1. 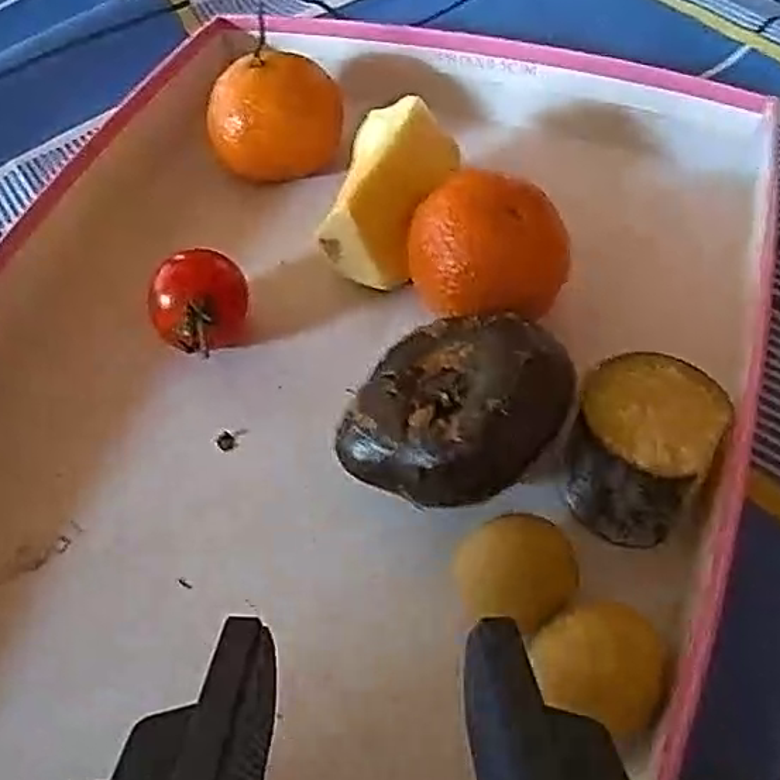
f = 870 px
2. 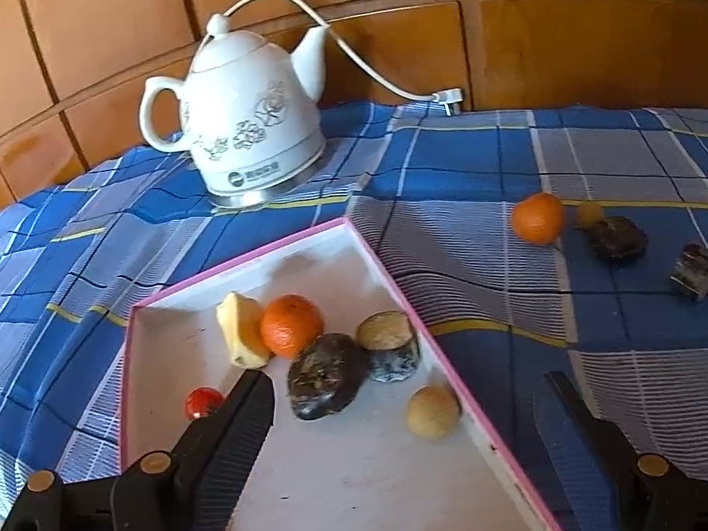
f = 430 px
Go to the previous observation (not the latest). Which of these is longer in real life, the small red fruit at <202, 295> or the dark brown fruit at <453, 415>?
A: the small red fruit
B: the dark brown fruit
B: the dark brown fruit
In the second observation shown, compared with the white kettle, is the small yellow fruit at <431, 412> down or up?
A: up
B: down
B: down
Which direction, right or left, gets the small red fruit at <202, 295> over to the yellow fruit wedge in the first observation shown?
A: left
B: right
B: right
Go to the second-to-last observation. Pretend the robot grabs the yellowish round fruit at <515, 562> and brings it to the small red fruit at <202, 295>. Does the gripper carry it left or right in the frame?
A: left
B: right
A: left
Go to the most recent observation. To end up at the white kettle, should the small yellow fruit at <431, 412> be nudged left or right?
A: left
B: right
A: left
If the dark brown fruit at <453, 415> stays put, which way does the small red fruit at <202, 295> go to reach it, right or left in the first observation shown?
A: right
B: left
A: right
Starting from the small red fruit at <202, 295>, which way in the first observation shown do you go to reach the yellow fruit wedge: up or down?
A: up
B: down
A: up
